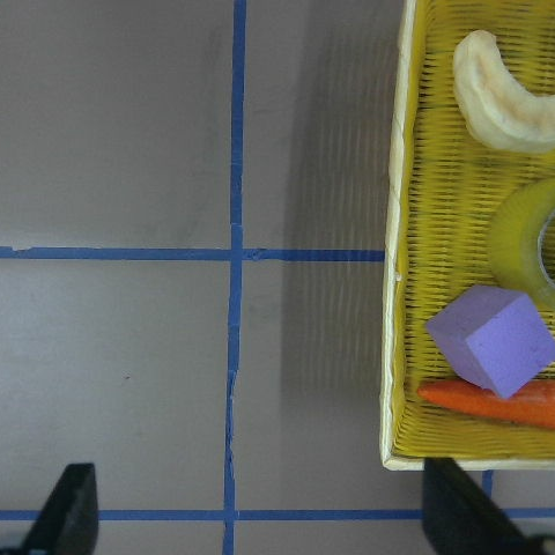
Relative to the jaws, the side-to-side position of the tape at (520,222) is 22.2 centimetres to the right.
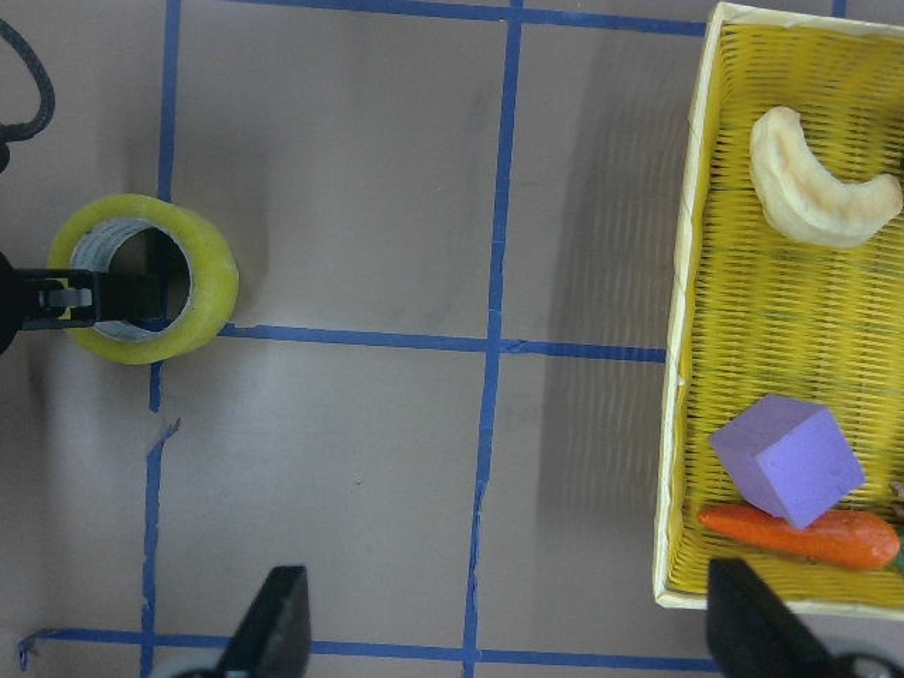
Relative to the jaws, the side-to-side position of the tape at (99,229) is 24.5 centimetres to the left.
